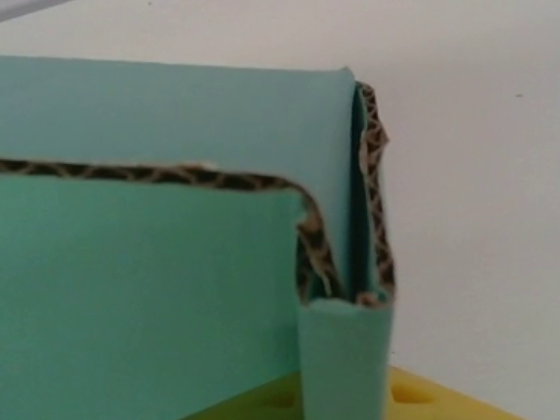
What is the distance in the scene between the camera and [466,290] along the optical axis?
0.248 m

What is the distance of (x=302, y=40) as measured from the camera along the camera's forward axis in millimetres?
360

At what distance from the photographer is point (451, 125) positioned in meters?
0.292

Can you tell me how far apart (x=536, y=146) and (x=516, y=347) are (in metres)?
0.097

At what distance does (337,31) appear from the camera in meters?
0.355

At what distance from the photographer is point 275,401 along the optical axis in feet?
0.270

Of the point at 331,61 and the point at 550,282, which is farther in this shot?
the point at 331,61

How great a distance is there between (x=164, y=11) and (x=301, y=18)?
11.2cm

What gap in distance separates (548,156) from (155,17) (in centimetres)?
29.0

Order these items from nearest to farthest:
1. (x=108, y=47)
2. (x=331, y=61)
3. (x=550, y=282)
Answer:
(x=550, y=282) < (x=331, y=61) < (x=108, y=47)

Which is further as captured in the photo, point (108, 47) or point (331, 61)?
point (108, 47)

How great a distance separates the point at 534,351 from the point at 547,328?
0.011 meters

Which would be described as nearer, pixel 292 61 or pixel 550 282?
pixel 550 282

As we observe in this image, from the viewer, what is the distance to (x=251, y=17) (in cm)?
38.9

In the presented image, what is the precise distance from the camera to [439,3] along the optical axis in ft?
1.108

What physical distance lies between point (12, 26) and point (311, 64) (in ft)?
0.902

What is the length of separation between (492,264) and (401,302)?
0.042 meters

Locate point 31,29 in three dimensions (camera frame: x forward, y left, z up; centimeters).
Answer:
(47.0, 19.5, 14.2)

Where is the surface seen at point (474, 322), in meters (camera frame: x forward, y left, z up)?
(0.240, -0.080, -0.046)

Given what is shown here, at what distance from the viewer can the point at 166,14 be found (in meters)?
0.421

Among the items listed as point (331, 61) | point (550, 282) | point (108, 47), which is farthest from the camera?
point (108, 47)

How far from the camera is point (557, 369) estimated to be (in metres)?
0.221

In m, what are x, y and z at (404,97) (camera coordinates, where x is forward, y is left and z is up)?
(0.311, -0.067, 0.060)
